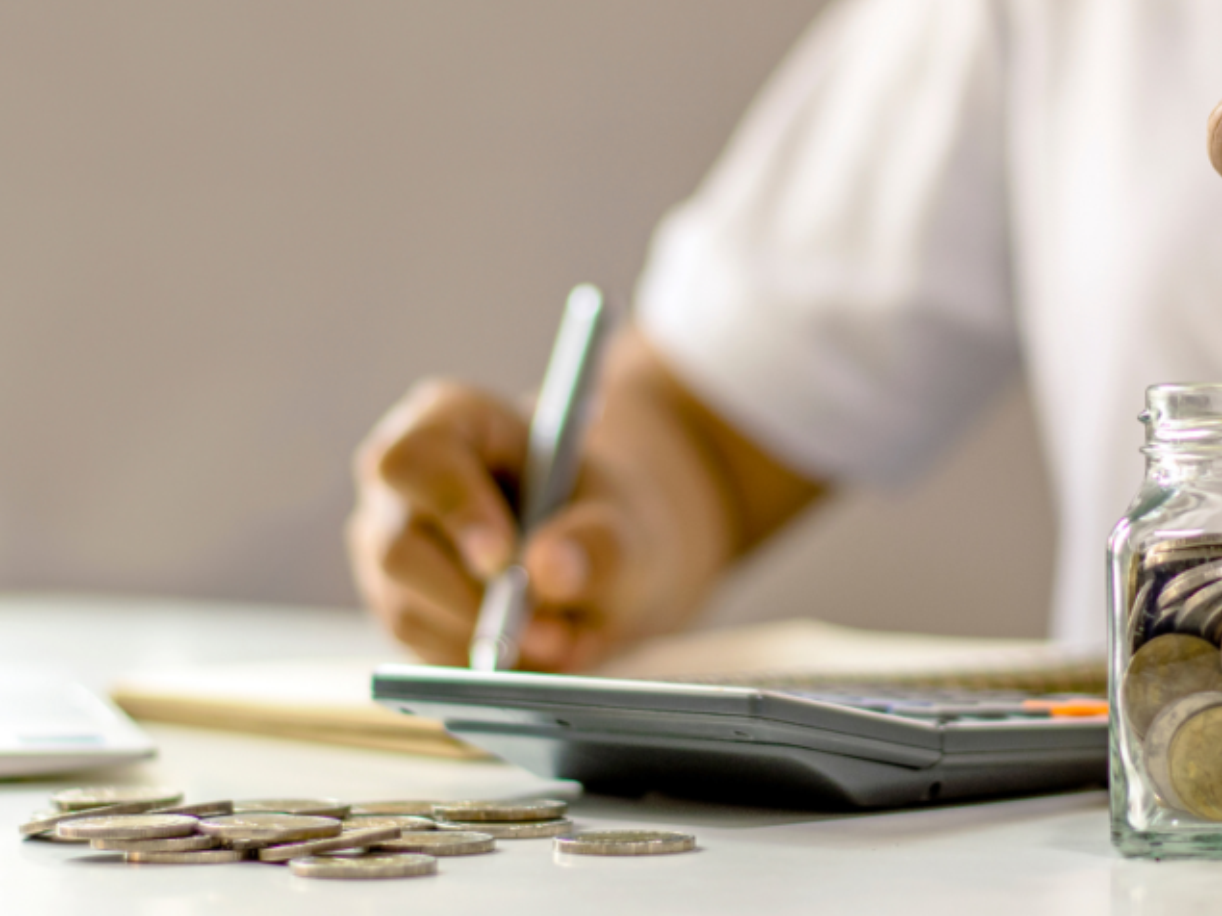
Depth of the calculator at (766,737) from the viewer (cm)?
45.3 centimetres

